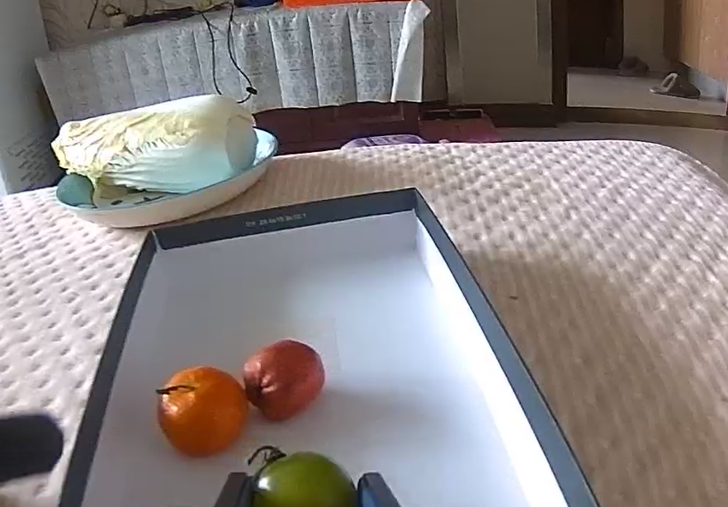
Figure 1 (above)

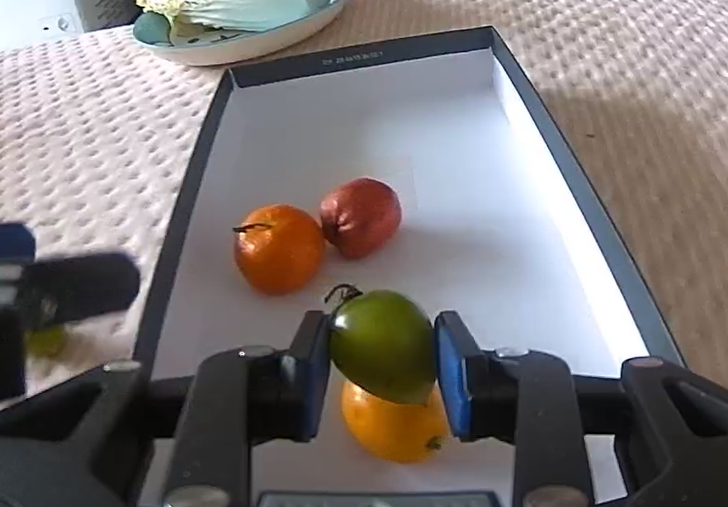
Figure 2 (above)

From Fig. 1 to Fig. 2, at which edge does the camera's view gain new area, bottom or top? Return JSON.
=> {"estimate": "bottom"}
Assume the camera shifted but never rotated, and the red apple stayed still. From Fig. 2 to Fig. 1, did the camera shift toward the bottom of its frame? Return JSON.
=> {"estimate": "no"}
